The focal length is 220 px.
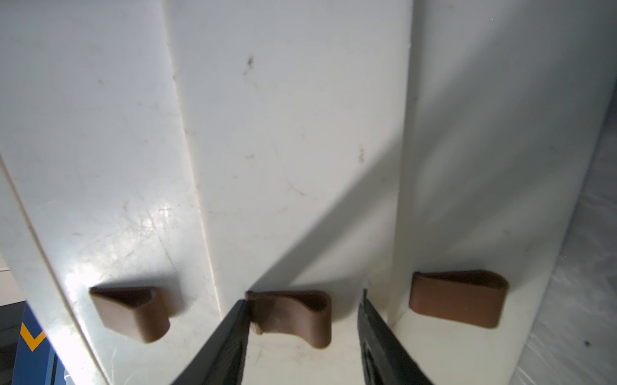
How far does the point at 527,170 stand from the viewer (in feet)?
0.27

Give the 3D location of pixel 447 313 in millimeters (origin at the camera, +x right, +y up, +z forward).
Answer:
(64, -51, 95)

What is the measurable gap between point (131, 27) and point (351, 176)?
0.279 feet

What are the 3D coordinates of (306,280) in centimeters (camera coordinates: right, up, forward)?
(0.2, -3.7, 9.4)

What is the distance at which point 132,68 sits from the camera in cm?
7.2

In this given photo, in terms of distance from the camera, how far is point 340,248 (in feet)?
0.29

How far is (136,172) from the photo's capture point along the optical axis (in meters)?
0.08

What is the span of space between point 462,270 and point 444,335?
0.04 m

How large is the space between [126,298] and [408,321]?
134 mm

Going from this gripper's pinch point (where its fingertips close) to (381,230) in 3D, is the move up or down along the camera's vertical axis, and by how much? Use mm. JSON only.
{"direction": "up", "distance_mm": 35}

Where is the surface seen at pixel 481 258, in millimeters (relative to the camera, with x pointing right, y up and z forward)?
(77, -28, 93)

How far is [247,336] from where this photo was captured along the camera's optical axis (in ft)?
0.30

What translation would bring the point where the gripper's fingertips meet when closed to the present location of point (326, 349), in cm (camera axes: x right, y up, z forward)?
(1.1, -2.4, 1.1)

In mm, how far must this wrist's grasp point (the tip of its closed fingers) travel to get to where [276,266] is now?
23

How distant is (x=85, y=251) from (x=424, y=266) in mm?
150

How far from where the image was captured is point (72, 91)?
75 mm

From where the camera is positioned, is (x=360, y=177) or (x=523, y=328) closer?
(x=360, y=177)

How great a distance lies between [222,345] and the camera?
69 millimetres

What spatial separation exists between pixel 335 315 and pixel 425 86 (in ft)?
0.31

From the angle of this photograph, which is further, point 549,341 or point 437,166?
point 549,341

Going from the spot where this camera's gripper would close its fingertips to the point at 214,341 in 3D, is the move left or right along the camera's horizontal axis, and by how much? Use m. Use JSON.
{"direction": "left", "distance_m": 0.029}

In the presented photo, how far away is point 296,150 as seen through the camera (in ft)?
0.25

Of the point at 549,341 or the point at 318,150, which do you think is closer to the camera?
the point at 318,150

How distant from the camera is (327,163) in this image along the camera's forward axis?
7.8 cm

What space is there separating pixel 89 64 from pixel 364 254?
118mm
